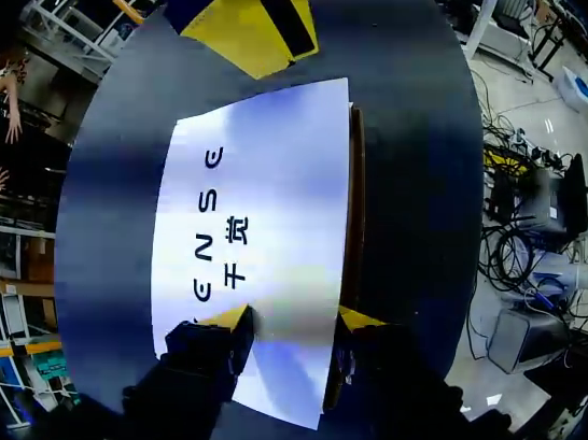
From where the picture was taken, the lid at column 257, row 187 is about 11.1 cm away.
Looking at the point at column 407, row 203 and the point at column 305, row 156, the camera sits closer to the point at column 305, row 156.
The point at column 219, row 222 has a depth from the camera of 11.8 cm.
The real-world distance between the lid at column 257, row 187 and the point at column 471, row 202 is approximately 15.4 cm.
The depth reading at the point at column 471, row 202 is 13.4 cm.
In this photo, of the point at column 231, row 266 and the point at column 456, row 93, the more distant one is the point at column 456, row 93.
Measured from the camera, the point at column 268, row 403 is 9.3 cm away.
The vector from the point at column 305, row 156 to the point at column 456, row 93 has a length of 17.2 cm.
